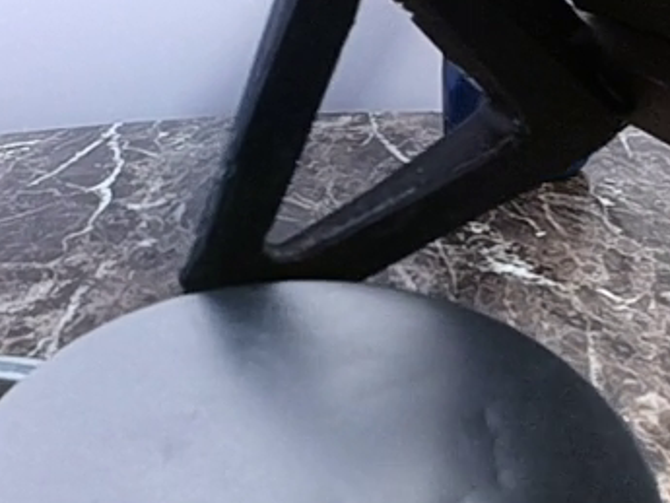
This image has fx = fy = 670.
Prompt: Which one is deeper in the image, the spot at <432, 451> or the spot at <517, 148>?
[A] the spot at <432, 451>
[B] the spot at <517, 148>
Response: B

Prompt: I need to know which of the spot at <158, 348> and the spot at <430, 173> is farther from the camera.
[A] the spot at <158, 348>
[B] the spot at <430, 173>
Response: B

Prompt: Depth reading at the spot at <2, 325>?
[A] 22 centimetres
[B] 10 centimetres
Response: A

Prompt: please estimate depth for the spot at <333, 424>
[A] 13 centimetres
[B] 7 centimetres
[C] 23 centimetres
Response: B

